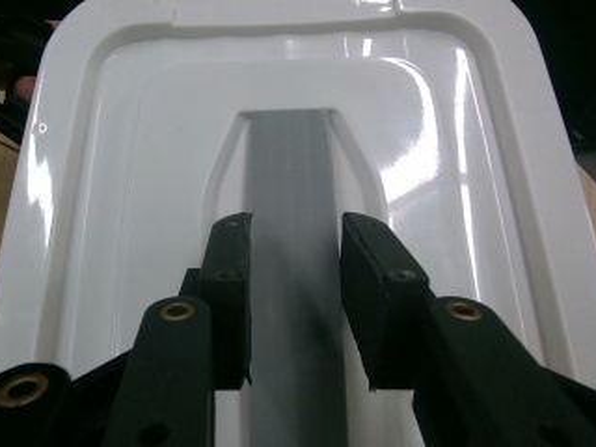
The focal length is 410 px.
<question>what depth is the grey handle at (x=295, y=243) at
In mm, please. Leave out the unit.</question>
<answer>109</answer>
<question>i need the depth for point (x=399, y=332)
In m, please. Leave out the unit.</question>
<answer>0.077</answer>
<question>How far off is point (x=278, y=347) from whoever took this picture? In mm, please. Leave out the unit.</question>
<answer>95</answer>
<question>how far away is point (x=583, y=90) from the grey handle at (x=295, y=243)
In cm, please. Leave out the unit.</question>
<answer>137.1</answer>
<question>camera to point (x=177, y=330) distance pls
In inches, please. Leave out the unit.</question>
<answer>2.5</answer>
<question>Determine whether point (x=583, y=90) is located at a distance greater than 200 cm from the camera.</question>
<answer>Nope.</answer>
